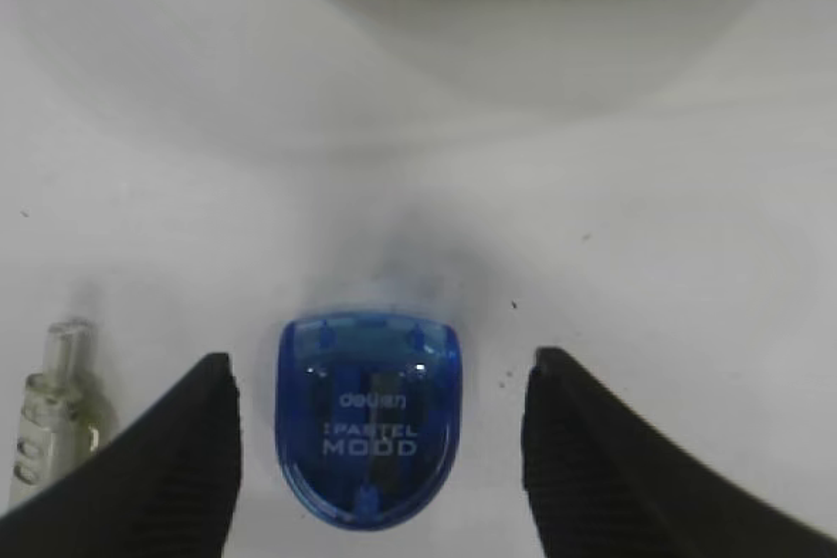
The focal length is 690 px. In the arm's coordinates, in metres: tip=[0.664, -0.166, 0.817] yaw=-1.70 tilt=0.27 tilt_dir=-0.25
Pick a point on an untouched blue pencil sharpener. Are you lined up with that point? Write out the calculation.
Untouched blue pencil sharpener: at (368, 419)
Where the gripper would land: (374, 341)
Error right in the image ≈ -0.001 m
Error up in the image ≈ -0.013 m
Image right, in the arm's axes = (cos(yaw), sin(yaw)) = (cos(-1.70), sin(-1.70)) = (-0.129, -0.992)
Image up, in the arm's axes = (-sin(yaw), cos(yaw)) = (0.992, -0.129)
Move = error right · image right + error up · image up = -0.001 · (-0.129, -0.992) + (-0.013) · (0.992, -0.129) = (-0.013, 0.003) m
Goal = tip + move = (0.664, -0.166) + (-0.013, 0.003) = (0.651, -0.163) m
Distance to move = √((-0.013)² + 0.003²) = 0.013 m
Lined up (within 0.02 m)? 0.013 < 0.02, so yes
